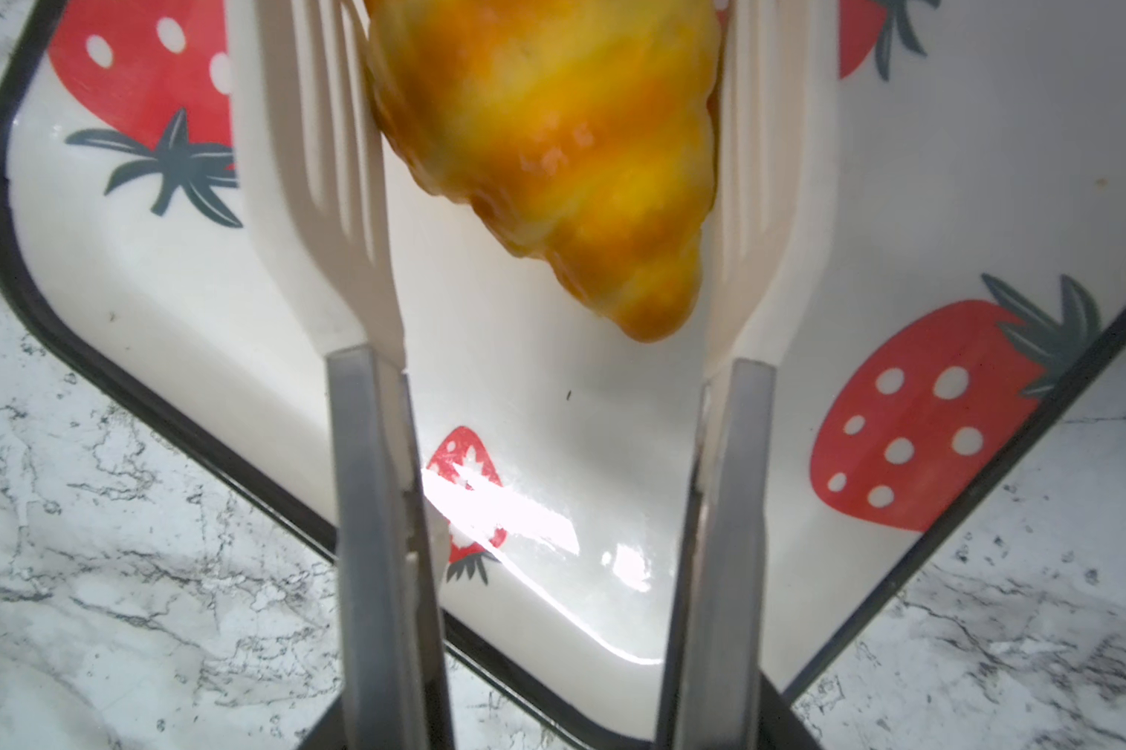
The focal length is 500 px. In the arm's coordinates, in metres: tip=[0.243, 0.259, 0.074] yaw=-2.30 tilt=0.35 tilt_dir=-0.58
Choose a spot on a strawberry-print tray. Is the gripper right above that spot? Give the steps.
Strawberry-print tray: at (953, 169)
Where the gripper would land: (596, 522)
Error right in the picture ~ 0.093 m
Error up in the picture ~ 0.097 m
Picture right, in the arm's axes = (cos(yaw), sin(yaw)) = (cos(-2.30), sin(-2.30)) = (-0.666, -0.746)
Picture up, in the arm's axes = (-sin(yaw), cos(yaw)) = (0.746, -0.666)
Move = error right * picture right + error up * picture up = 0.093 * (-0.666, -0.746) + 0.097 * (0.746, -0.666) = (0.010, -0.134) m
Goal = tip + move = (0.243, 0.259) + (0.010, -0.134) = (0.253, 0.125) m
Length of the move = sqrt(0.010**2 + (-0.134)**2) = 0.134 m
Lined up (within 0.02 m)? 0.134 >= 0.02, so no
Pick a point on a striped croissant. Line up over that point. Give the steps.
Striped croissant: at (566, 152)
Where the gripper would land: (596, 522)
Error right in the picture ~ -0.007 m
Error up in the picture ~ 0.085 m
Picture right, in the arm's axes = (cos(yaw), sin(yaw)) = (cos(-2.30), sin(-2.30)) = (-0.666, -0.746)
Picture up, in the arm's axes = (-sin(yaw), cos(yaw)) = (0.746, -0.666)
Move = error right * picture right + error up * picture up = -0.007 * (-0.666, -0.746) + 0.085 * (0.746, -0.666) = (0.068, -0.051) m
Goal = tip + move = (0.243, 0.259) + (0.068, -0.051) = (0.311, 0.208) m
Length of the move = sqrt(0.068**2 + (-0.051)**2) = 0.085 m
Lined up already (within 0.02 m)? 0.085 >= 0.02, so no
